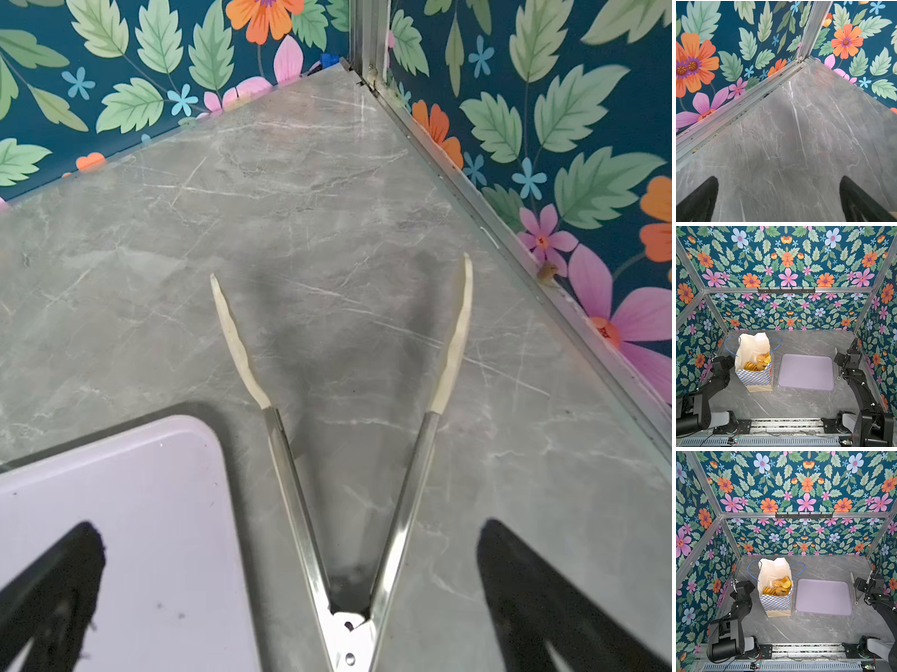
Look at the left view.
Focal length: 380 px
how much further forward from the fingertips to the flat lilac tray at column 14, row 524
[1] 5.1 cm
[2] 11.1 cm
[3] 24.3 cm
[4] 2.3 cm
[2] 11.1 cm
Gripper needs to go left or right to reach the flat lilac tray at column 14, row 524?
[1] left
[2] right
[1] left
